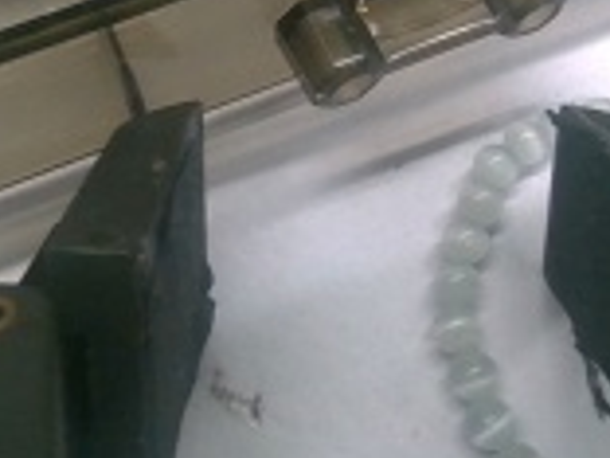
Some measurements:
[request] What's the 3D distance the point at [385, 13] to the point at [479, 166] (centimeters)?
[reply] The distance is about 2.6 cm.
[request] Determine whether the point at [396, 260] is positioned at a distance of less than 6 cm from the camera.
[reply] No.
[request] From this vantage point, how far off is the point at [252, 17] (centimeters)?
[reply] 9.3 cm from the camera.
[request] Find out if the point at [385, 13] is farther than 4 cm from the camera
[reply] Yes.
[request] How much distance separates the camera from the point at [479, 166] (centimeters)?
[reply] Maybe 11.3 cm.
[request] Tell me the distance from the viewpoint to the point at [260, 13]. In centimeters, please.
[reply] Estimated at 9.3 cm.
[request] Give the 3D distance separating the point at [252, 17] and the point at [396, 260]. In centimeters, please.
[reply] Straight line: 3.6 cm.
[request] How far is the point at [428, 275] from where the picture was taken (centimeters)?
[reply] That's 10.8 cm.
